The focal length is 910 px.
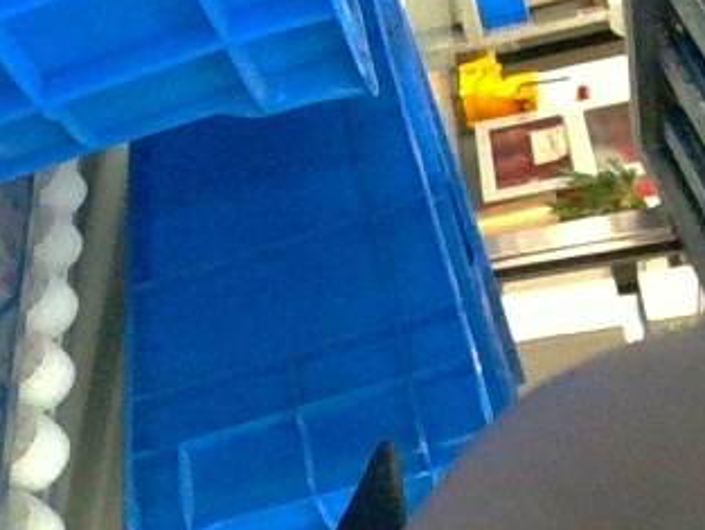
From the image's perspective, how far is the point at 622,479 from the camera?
7.3cm

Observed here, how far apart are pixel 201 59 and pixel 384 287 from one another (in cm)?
19.7

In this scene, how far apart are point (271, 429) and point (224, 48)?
21.0cm

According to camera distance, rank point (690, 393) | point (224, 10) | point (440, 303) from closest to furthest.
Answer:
point (690, 393) < point (224, 10) < point (440, 303)

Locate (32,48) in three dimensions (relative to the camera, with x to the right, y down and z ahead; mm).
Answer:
(-79, -54, 225)

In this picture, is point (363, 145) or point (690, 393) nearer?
point (690, 393)

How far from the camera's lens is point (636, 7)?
1168mm

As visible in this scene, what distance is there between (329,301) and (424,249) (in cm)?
5.0

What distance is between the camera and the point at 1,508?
28.5 cm

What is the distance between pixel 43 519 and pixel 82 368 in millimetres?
117

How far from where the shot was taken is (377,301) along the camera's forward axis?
1.349 ft

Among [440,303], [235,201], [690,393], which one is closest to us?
[690,393]

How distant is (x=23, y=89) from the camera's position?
225mm

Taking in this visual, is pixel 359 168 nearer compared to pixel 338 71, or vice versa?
pixel 338 71

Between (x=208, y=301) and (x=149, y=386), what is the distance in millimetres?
50

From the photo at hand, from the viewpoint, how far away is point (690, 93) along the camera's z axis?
1.16 metres

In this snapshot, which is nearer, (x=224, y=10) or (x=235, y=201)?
(x=224, y=10)

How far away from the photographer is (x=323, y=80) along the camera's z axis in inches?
9.65

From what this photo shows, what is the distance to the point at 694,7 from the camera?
3.447ft

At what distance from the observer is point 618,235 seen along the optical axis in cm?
135.9

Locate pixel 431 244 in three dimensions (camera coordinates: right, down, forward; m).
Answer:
(0.037, -0.010, 0.419)

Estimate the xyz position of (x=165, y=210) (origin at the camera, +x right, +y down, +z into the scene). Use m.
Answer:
(-0.100, -0.029, 0.491)
